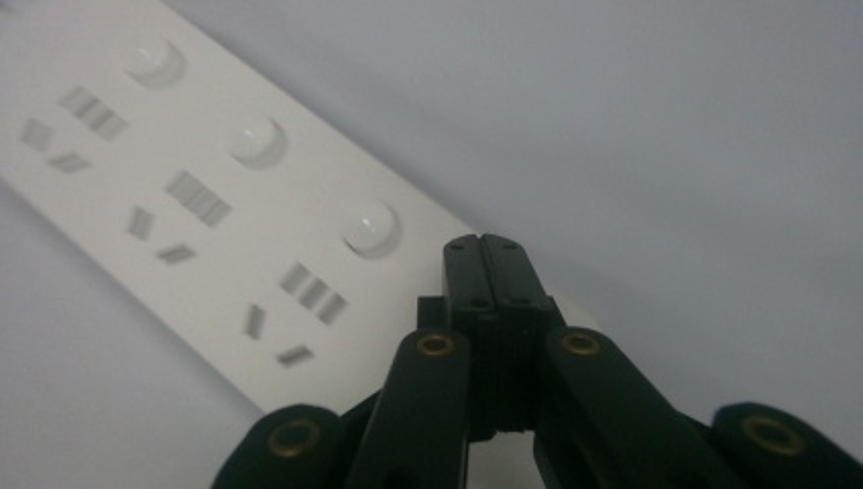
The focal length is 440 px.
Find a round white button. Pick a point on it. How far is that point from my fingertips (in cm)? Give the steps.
Where the fingertips would meet: at (465, 270), depth ≈ 11.2 cm
Round white button: at (369, 227), depth ≈ 11.4 cm
Forward = object depth - fingertip depth = 11.4 - 11.2 = 0.2 cm
Right of the fingertips ≈ -2.5 cm
Down from the fingertips ≈ -1.1 cm
Straight-line distance = sqrt(forward^2 + right^2 + down^2) = sqrt(0.2^2 + (-2.5)^2 + (-1.1)^2) = 2.7 cm
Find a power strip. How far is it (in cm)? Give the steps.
Pixel: (267, 239)
Edges: (130, 289), (276, 88)
Size in pixels = sqrt((276 - 130)^2 + (289 - 88)^2) = 248 px
Physical size ≈ 6.6 cm
Depth = focal length * physical size / size in pixels = 440 * 6.6 / 248 = 11.7 cm
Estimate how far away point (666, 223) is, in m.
0.149
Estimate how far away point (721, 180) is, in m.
0.154
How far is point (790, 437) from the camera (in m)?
0.053
